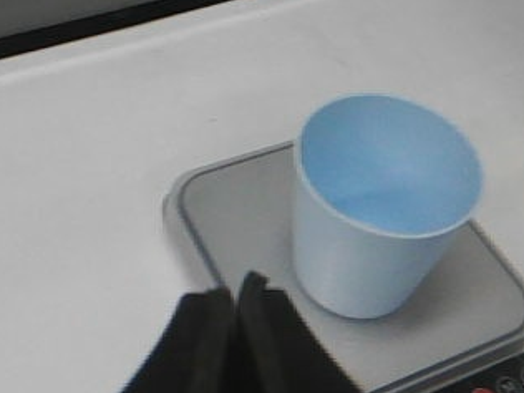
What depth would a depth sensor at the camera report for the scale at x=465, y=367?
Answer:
Depth: 36.8 centimeters.
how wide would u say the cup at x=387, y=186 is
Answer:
About 7.1 centimeters across.
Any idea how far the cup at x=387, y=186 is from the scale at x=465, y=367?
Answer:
Around 8.8 centimeters, point to point.
